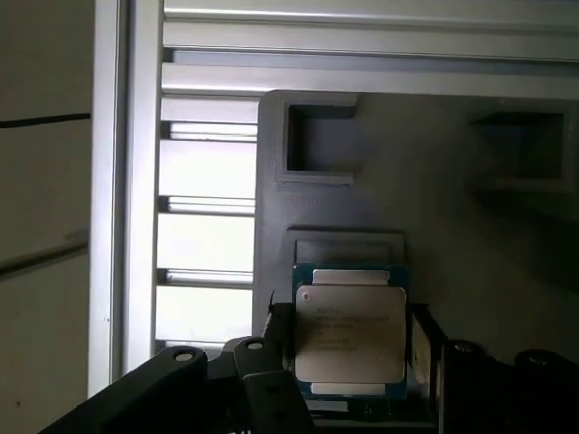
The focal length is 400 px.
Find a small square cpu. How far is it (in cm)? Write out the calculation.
Pixel: (350, 307)
Endpoints: (349, 265), (349, 396)
Size in pixels = 396 - 265 = 131 px
Actual size ~ 5.1 cm
Distance from the camera = focal length * actual size / size in pixels = 400 * 5.1 / 131 = 15.6 cm
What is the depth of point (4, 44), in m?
1.030
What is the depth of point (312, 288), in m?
0.154
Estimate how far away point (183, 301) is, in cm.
21.8
